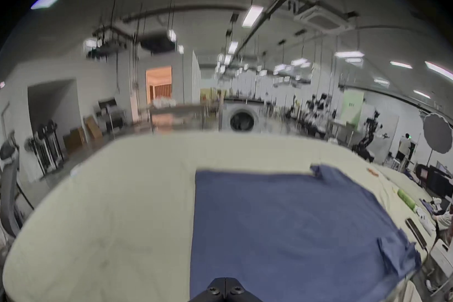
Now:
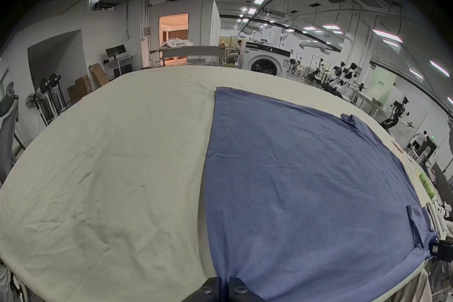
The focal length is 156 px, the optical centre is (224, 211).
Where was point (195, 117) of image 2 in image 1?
[182, 209]
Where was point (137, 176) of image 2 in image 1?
[146, 269]
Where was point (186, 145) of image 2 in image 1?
[178, 240]
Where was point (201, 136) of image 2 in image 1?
[188, 230]
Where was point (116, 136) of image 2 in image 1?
[120, 227]
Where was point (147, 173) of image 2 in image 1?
[153, 266]
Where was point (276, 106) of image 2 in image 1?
[248, 182]
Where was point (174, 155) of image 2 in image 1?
[170, 250]
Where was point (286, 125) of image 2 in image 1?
[256, 203]
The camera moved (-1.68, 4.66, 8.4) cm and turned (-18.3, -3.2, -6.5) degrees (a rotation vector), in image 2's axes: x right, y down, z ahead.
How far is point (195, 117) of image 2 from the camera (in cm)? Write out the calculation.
Same point in image 1: (182, 209)
Lens distortion: too large to triangulate
Depth ≈ 25.0 cm
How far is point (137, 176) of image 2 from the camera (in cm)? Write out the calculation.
Same point in image 1: (146, 269)
Lens distortion: too large to triangulate
Depth ≈ 17.0 cm
